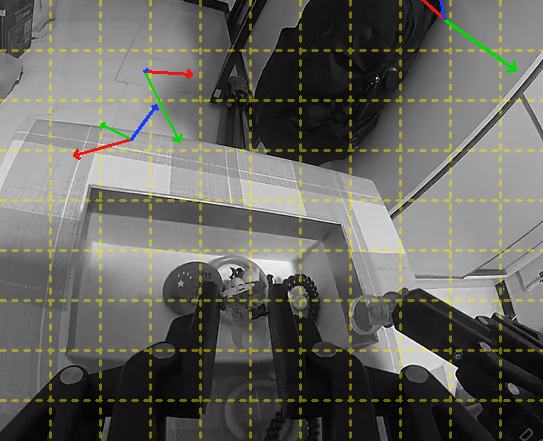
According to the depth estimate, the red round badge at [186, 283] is twenty centimetres from the camera.
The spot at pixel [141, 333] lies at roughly seventeen centimetres from the camera.
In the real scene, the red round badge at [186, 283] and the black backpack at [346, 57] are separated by forty centimetres, point to point.
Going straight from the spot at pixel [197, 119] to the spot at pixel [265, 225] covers ninety-one centimetres.
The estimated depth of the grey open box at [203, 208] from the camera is nineteen centimetres.
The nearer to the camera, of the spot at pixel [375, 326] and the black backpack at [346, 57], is the spot at pixel [375, 326].
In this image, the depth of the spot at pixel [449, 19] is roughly thirty-six centimetres.
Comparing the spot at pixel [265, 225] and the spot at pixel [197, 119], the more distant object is the spot at pixel [197, 119].
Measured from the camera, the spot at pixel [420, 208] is fifty centimetres away.
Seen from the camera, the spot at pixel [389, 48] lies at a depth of thirty-seven centimetres.
